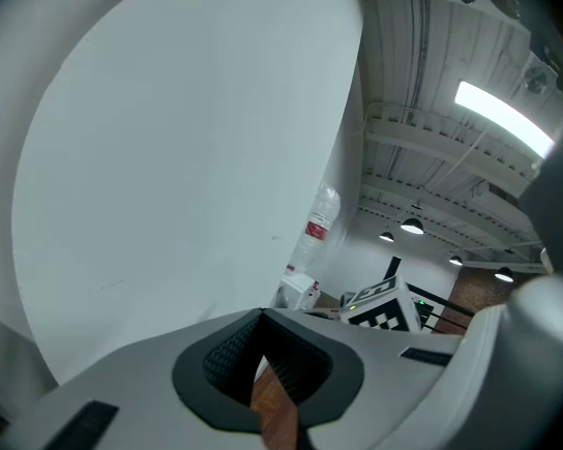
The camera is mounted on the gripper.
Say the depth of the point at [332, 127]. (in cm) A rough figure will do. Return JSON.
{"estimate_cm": 43}
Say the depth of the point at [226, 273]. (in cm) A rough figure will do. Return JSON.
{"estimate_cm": 24}
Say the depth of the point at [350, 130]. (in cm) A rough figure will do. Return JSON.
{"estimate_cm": 158}
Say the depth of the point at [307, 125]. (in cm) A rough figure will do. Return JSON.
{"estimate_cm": 30}
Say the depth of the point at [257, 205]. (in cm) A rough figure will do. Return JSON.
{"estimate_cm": 25}
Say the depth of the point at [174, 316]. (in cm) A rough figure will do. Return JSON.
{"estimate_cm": 16}
